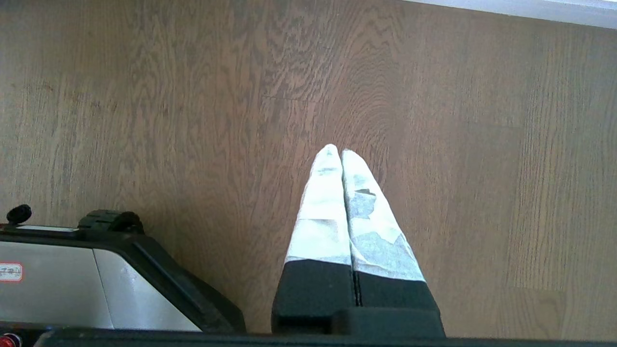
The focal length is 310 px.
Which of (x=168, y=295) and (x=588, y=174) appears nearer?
(x=168, y=295)

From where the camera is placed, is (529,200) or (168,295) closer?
(168,295)

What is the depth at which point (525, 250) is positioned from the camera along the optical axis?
2.101ft

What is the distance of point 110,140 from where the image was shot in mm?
598

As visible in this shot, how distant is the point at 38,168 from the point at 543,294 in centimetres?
105.0

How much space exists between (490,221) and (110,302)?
0.662 m

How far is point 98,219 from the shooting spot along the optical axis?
0.503m

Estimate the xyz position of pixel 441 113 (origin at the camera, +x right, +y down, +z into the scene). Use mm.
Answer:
(259, -124, 615)

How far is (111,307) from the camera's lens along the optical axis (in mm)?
353

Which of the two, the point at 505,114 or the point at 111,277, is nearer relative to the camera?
the point at 111,277

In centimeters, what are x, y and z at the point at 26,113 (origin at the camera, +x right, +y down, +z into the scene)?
(-54.7, -12.0, 59.1)

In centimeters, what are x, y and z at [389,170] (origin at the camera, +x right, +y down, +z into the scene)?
(15.6, -1.0, 61.6)

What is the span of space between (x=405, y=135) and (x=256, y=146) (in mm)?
293

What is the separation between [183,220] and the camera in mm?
607

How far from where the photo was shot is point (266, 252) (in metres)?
0.614

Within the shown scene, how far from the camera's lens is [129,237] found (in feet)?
1.254

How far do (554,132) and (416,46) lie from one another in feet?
1.097

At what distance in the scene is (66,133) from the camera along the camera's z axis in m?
0.595

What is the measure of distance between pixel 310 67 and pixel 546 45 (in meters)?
0.476

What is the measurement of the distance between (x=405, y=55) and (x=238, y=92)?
1.095 feet

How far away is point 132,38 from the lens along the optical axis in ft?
1.944
